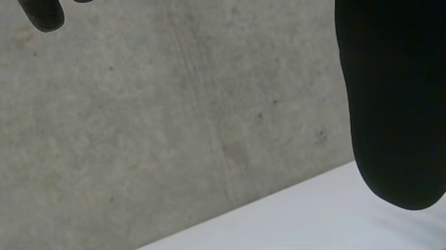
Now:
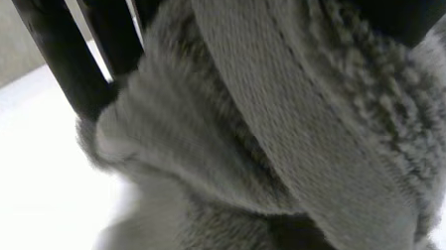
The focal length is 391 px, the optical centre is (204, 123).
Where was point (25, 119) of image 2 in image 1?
out of view
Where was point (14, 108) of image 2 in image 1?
out of view
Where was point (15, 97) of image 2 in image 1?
out of view
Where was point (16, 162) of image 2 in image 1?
out of view
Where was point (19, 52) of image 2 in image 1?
out of view
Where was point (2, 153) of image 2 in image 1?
out of view
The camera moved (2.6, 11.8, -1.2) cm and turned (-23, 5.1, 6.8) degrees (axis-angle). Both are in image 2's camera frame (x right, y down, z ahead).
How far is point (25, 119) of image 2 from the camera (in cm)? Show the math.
Same point in image 1: out of view, so can't triangulate
Estimated depth: about 50.7 cm
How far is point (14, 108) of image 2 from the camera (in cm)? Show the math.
Same point in image 1: out of view, so can't triangulate
Estimated depth: about 56.5 cm
